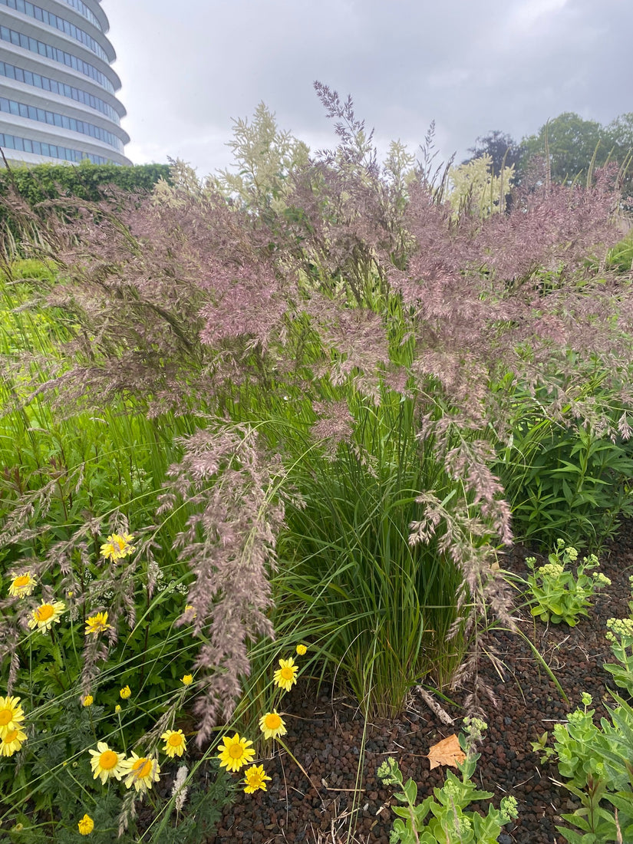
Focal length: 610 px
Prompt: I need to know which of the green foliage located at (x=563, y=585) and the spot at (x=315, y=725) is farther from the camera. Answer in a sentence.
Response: When the green foliage located at (x=563, y=585) and the spot at (x=315, y=725) are compared by camera distance, the farther is the green foliage located at (x=563, y=585).

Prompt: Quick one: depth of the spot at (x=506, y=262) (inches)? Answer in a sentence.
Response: From the lens, the spot at (x=506, y=262) is about 46.1 in away.

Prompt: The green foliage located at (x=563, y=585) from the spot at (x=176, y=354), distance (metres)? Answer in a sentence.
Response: Taking depth into account, the green foliage located at (x=563, y=585) and the spot at (x=176, y=354) are 1.213 m apart.

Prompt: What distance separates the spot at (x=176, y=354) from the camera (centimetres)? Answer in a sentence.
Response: The distance between the lens and the spot at (x=176, y=354) is 127.8 cm.

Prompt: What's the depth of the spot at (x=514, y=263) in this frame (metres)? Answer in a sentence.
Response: From the viewpoint of this photo, the spot at (x=514, y=263) is 1.163 m away.

